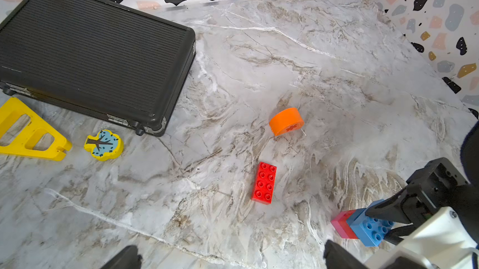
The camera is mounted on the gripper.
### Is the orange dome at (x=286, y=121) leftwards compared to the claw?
nope

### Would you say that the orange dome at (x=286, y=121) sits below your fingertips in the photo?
nope

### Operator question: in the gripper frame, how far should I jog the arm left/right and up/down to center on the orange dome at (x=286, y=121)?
right: 104 mm, down: 34 mm

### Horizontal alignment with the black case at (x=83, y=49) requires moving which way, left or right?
left

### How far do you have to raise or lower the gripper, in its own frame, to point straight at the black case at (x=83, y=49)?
up: 83 mm

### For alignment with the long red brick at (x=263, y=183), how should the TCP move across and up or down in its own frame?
right: 55 mm, down: 112 mm

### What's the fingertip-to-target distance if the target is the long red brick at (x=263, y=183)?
approx 237 mm

